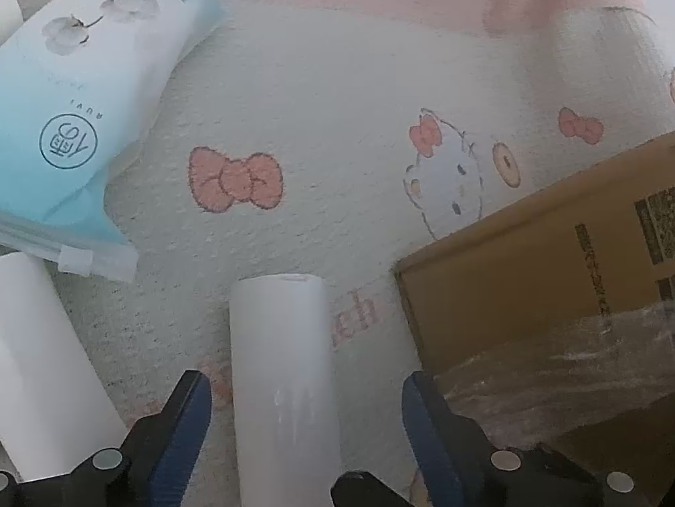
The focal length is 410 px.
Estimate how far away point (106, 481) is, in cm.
7.0
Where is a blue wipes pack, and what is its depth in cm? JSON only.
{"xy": [21, 156], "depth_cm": 10.9}
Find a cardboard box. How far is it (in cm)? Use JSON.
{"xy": [609, 241], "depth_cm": 15.0}
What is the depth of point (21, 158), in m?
0.109
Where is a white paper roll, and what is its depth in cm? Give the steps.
Position in the image: (281, 349)
Opposite edges: (234, 405), (335, 397)
Size in the image = √((335 - 234)² + (405 - 397)²) = 101 px
True size ≈ 4.3 cm
Depth = focal length · true size / size in the image = 410 · 4.3 / 101 = 17.5 cm
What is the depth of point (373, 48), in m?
0.320
